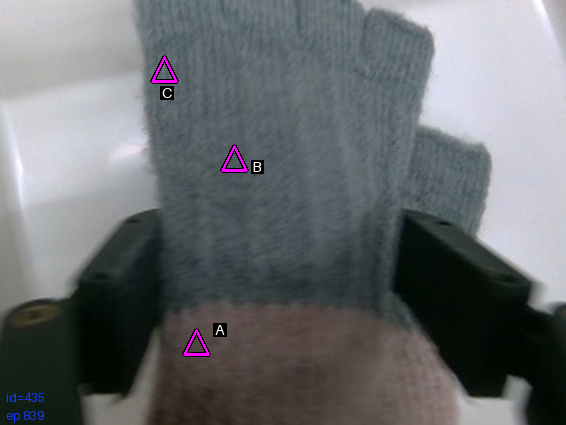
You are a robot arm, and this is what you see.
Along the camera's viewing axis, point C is 92 mm out.
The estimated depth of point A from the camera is 82 mm.
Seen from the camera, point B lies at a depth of 91 mm.
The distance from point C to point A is 64 mm.
